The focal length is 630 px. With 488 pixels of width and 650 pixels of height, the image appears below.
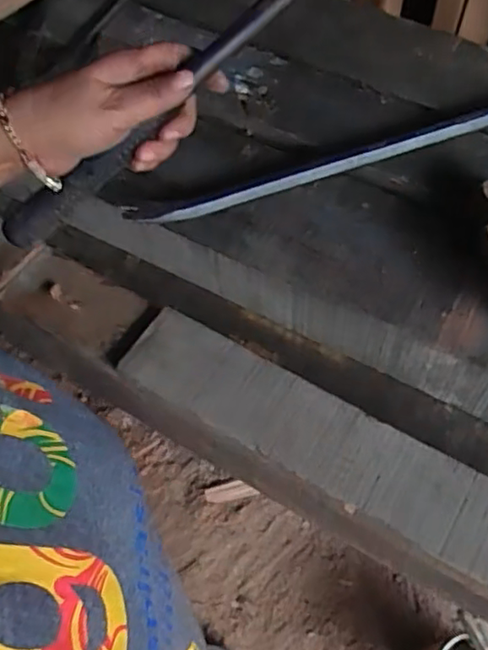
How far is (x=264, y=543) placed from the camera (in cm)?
127.4

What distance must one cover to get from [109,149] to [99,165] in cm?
1.5

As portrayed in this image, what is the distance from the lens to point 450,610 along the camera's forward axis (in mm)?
1167

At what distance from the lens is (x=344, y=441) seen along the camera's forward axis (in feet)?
1.641

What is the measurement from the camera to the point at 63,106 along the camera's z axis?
40.1cm

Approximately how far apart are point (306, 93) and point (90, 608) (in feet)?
1.842

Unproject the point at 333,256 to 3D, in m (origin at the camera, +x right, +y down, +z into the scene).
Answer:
(0.081, -0.062, 0.565)

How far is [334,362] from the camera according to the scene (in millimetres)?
594

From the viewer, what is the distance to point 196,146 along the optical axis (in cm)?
64.4

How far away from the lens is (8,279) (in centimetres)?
59.8

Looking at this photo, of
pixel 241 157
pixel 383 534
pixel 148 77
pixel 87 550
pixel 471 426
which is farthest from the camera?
pixel 241 157

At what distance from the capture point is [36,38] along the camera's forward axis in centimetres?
71.6

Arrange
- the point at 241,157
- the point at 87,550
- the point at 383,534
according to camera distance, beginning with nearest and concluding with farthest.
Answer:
the point at 87,550 < the point at 383,534 < the point at 241,157

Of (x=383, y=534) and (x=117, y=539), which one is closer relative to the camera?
(x=117, y=539)

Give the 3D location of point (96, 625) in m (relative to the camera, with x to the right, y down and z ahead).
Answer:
(-0.062, 0.126, 0.263)

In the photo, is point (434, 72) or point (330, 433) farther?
point (434, 72)

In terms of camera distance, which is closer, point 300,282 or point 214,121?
point 300,282

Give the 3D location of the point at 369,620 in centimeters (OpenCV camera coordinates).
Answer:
(24.1, 56.6, 117.9)

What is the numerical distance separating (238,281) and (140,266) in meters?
0.123

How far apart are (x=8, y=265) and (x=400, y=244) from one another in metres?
0.365

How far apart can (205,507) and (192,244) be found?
0.855 m

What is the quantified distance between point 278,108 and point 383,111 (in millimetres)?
109

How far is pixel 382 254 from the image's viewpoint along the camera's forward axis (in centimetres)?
56.3
